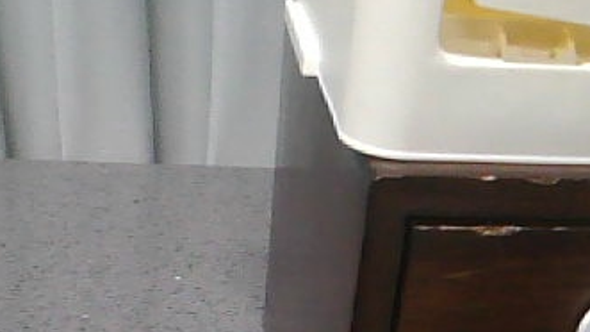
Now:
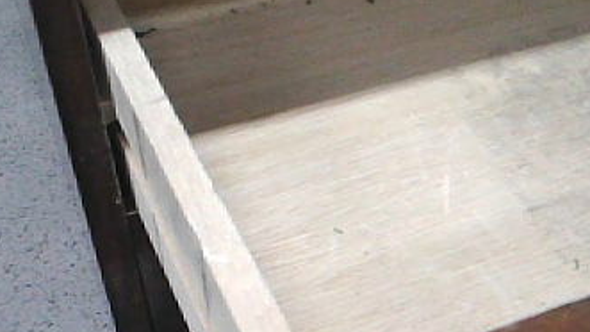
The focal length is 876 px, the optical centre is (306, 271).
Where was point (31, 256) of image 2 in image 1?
out of view
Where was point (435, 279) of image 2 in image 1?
out of view
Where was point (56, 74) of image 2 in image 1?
[358, 304]
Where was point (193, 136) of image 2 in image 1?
out of view
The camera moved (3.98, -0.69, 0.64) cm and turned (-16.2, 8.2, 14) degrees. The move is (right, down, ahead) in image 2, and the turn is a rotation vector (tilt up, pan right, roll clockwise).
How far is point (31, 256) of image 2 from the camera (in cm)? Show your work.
Same point in image 1: out of view, so can't triangulate
Estimated depth ≈ 43.5 cm
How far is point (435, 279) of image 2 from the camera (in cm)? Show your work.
Same point in image 1: out of view, so can't triangulate
Estimated depth ≈ 25.3 cm
